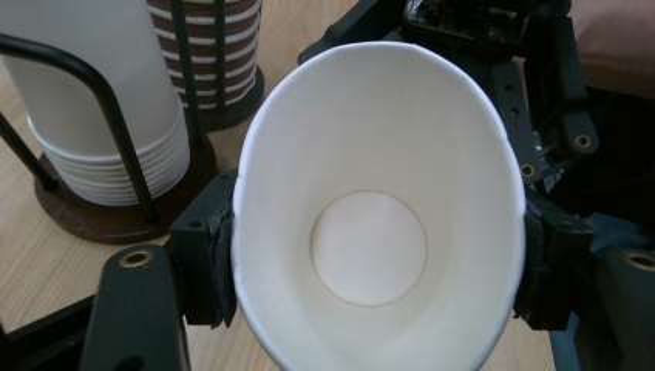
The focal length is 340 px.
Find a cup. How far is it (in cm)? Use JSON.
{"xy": [371, 155], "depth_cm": 11.4}
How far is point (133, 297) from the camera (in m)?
0.056
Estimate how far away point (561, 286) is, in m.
0.070
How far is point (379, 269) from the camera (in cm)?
12.1
